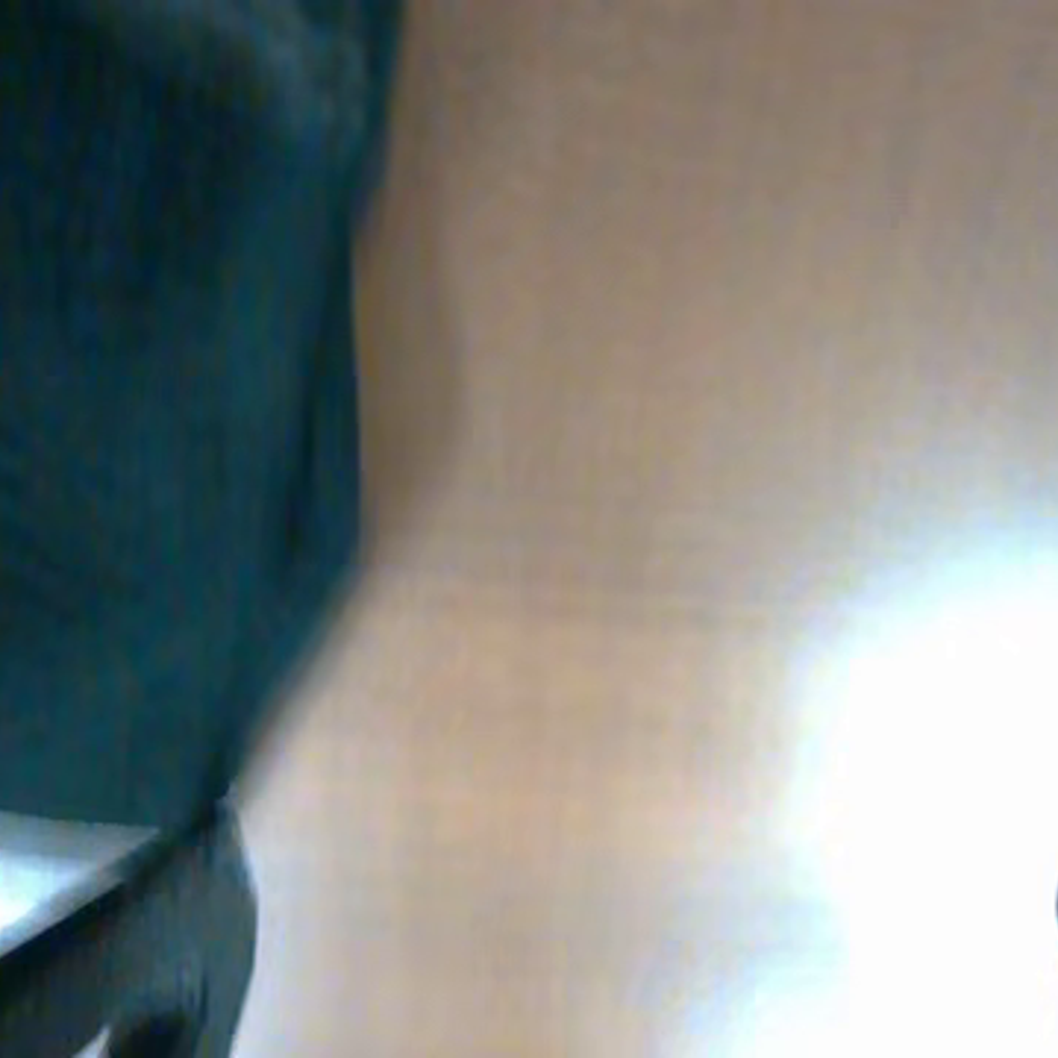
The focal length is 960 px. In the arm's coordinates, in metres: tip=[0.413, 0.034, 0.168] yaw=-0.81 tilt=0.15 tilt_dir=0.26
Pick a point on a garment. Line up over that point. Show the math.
Garment: at (19, 386)
Where the gripper would land: (614, 444)
Gap right in the picture ≈ -0.150 m
Gap up in the picture ≈ 0.019 m
Picture right, in the arm's axes = (cos(yaw), sin(yaw)) = (cos(-0.81), sin(-0.81)) = (0.689, -0.724)
Picture up, in the arm's axes = (-sin(yaw), cos(yaw)) = (0.724, 0.689)
Move = gap right * picture right + gap up * picture up = -0.150 * (0.689, -0.724) + 0.019 * (0.724, 0.689) = (-0.090, 0.122) m
New position = tip + move = (0.413, 0.034) + (-0.090, 0.122) = (0.323, 0.156) m
Length of the move = sqrt((-0.090)^2 + 0.122^2) = 0.152 m
Already lined up (within 0.02 m)? 0.152 >= 0.02, so no
